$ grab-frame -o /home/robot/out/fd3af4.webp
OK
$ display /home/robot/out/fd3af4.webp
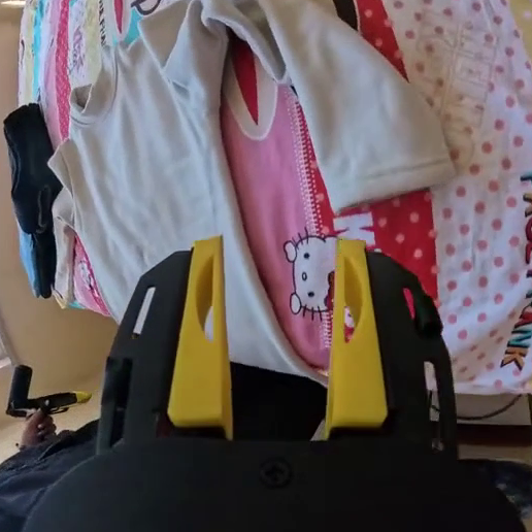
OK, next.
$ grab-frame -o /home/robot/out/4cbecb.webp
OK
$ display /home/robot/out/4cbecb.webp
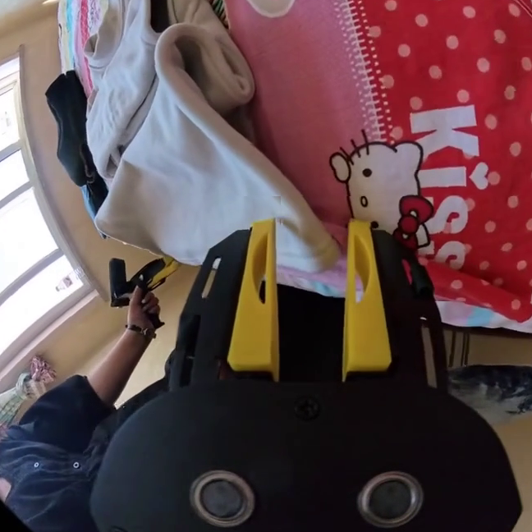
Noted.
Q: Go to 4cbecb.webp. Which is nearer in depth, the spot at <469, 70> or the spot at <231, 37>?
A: The spot at <469, 70>.
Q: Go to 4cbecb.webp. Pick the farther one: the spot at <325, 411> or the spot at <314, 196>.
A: The spot at <314, 196>.
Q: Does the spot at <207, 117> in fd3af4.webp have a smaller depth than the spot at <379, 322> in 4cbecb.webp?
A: No.
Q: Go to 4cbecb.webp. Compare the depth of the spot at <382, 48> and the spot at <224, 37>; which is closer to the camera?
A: The spot at <382, 48>.
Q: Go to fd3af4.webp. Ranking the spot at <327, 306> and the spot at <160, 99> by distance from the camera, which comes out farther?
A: The spot at <160, 99>.
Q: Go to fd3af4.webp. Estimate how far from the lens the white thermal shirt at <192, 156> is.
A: ~11.4 inches.
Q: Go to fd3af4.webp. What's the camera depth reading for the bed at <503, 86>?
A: ~4.9 inches.
